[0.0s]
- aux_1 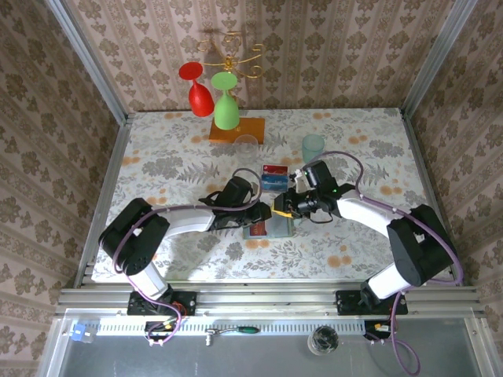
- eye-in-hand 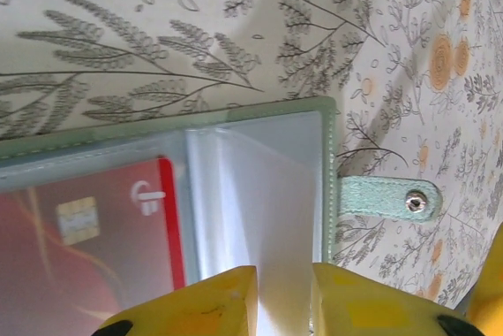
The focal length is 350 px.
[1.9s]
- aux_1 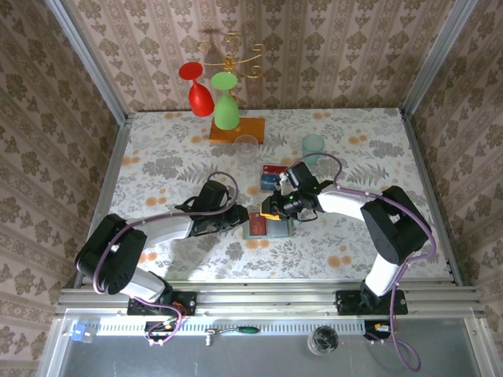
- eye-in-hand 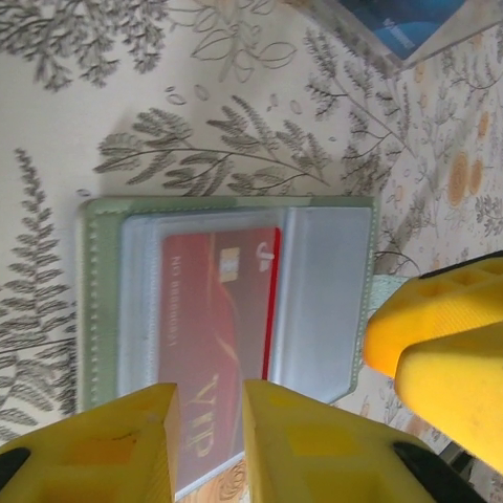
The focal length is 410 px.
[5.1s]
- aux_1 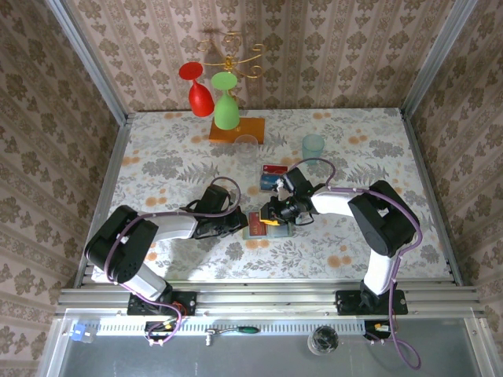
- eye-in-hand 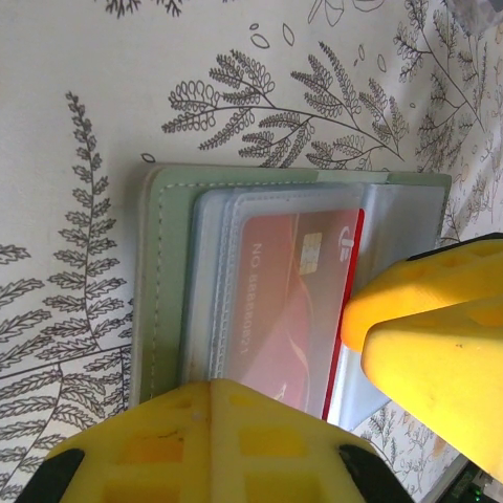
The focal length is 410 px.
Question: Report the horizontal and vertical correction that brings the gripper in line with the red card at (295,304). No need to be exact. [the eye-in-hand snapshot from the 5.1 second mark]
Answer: right: 1 inch, up: 0 inches

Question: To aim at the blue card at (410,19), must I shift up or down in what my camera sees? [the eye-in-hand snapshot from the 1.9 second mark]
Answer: up

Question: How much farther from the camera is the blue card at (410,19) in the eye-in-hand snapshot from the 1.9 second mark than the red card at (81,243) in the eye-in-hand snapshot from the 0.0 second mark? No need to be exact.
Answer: 3 inches

